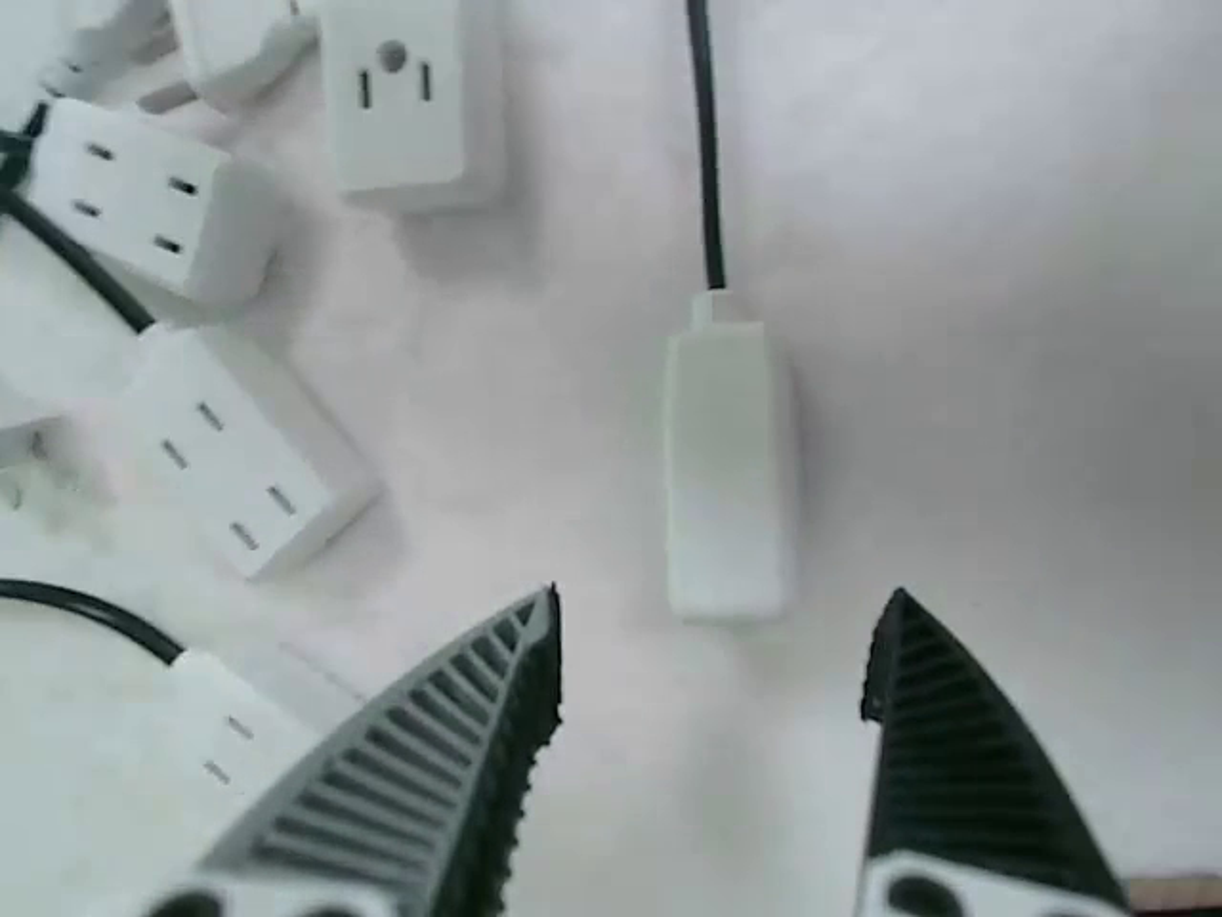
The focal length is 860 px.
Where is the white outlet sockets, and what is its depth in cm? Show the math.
Location: (392, 98)
Opposite edges: (326, 108), (502, 101)
Apparent span = sqrt((502 - 326)^2 + (108 - 101)^2) = 176 px
Physical span ≈ 3.3 cm
Distance from the camera = focal length * physical span / apparent span = 860 * 3.3 / 176 = 16.1 cm
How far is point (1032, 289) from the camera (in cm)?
15.0
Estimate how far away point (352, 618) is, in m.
0.19
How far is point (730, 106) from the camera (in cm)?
16.1
